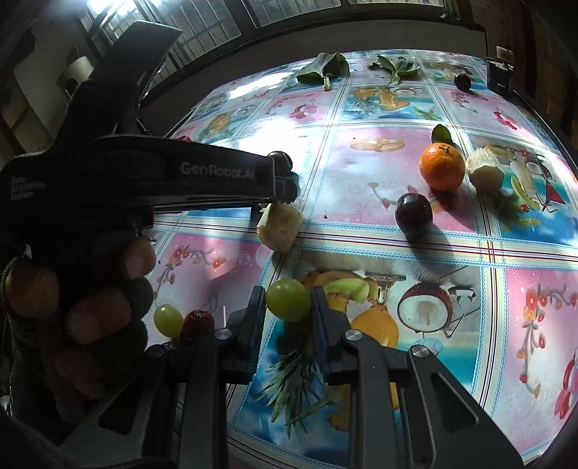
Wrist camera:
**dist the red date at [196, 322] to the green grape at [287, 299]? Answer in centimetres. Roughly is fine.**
7 centimetres

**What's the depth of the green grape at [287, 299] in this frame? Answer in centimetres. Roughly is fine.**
11 centimetres

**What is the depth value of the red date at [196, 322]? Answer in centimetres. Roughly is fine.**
13 centimetres

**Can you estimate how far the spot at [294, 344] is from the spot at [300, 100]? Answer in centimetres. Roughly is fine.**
34 centimetres

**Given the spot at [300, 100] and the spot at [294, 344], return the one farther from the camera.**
the spot at [300, 100]

